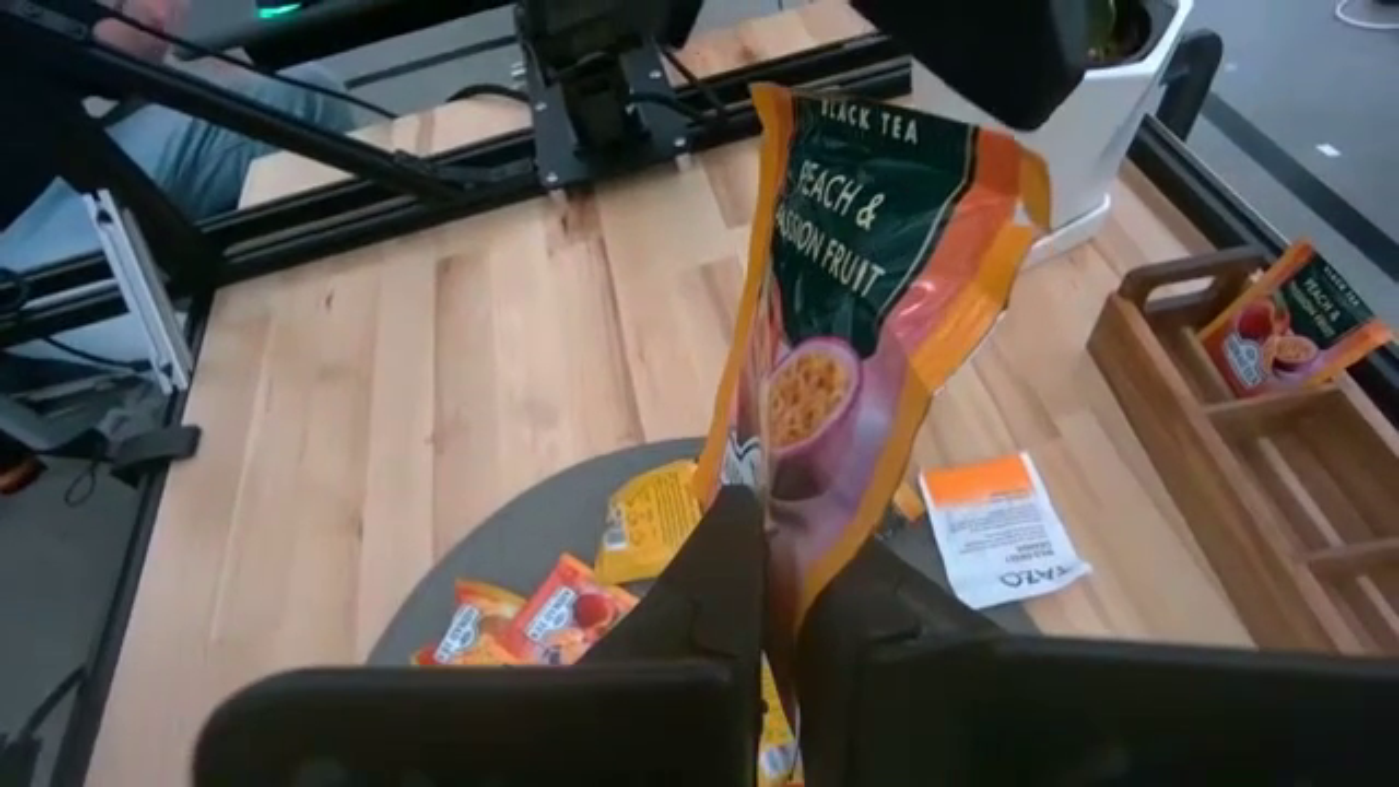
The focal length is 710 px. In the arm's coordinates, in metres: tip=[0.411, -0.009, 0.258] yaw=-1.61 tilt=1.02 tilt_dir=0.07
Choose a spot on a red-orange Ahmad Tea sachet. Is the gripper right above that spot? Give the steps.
Red-orange Ahmad Tea sachet: at (1299, 326)
Where the gripper would land: (761, 518)
Error right in the image ≈ 0.257 m
Error up in the image ≈ 0.187 m
Image right, in the arm's axes = (cos(yaw), sin(yaw)) = (cos(-1.61), sin(-1.61)) = (-0.039, -0.999)
Image up, in the arm's axes = (-sin(yaw), cos(yaw)) = (0.999, -0.039)
Move = error right × image right + error up × image up = 0.257 × (-0.039, -0.999) + 0.187 × (0.999, -0.039) = (0.177, -0.264) m
Target = tip + move = (0.411, -0.009) + (0.177, -0.264) = (0.588, -0.273) m
Distance to move = √(0.177² + (-0.264)²) = 0.318 m
Lined up (within 0.02 m)? 0.318 ≥ 0.02, so no
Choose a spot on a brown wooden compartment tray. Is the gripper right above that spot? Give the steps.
Brown wooden compartment tray: at (1279, 460)
Where the gripper would land: (761, 518)
Error right in the image ≈ 0.249 m
Error up in the image ≈ 0.141 m
Image right, in the arm's axes = (cos(yaw), sin(yaw)) = (cos(-1.61), sin(-1.61)) = (-0.039, -0.999)
Image up, in the arm's axes = (-sin(yaw), cos(yaw)) = (0.999, -0.039)
Move = error right × image right + error up × image up = 0.249 × (-0.039, -0.999) + 0.141 × (0.999, -0.039) = (0.131, -0.254) m
Target = tip + move = (0.411, -0.009) + (0.131, -0.254) = (0.542, -0.263) m
Distance to move = √(0.131² + (-0.254)²) = 0.286 m
Lined up (within 0.02 m)? 0.286 ≥ 0.02, so no
